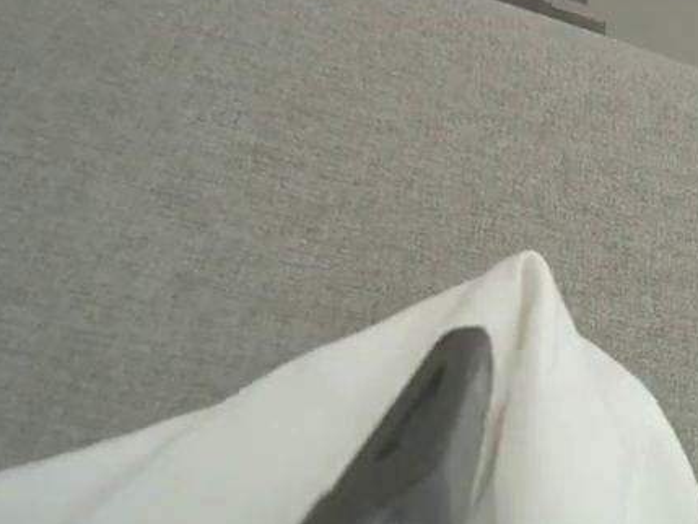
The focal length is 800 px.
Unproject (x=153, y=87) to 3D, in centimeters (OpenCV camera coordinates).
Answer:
(-4.1, -3.8, 19.7)

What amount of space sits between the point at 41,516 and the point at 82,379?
0.081ft

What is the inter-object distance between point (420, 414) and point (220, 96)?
124 mm

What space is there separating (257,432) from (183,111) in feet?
0.26

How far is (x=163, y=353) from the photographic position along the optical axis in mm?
161

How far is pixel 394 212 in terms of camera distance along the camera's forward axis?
0.602 feet

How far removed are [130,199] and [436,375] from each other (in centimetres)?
10.0

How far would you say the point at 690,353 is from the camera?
171 mm

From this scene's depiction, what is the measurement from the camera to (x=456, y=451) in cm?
8.9

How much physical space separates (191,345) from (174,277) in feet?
0.05

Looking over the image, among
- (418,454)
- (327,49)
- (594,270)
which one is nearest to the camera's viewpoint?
(418,454)

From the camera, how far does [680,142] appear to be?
21.0 centimetres

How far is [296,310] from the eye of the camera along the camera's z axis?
0.17 meters

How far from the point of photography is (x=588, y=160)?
0.20m

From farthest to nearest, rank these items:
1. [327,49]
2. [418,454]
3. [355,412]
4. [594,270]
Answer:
[327,49] → [594,270] → [355,412] → [418,454]

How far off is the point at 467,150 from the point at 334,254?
0.04m

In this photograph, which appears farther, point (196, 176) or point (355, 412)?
point (196, 176)

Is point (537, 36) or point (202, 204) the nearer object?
point (202, 204)

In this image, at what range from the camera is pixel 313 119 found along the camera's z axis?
0.20 meters

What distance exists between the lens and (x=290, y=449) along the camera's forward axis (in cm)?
14.7

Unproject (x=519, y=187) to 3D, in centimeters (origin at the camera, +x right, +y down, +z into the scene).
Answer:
(4.0, -1.8, 19.1)

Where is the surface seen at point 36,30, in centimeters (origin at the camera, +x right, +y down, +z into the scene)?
(-6.5, -5.0, 20.3)

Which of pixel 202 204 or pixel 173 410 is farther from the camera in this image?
pixel 202 204
